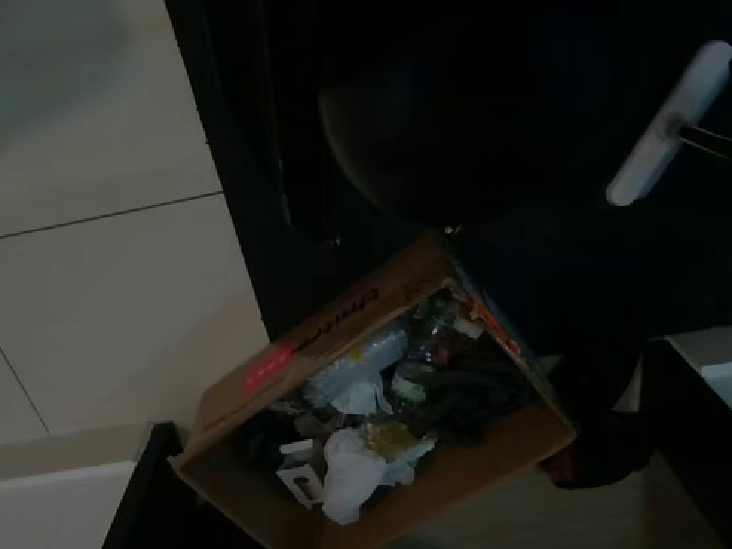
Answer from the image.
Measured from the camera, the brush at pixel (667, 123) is 603 mm away.
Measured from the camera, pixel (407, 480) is 718 mm away.
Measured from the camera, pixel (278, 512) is 727 mm away.
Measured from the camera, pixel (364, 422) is 670 mm away.
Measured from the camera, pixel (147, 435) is 766 mm away.
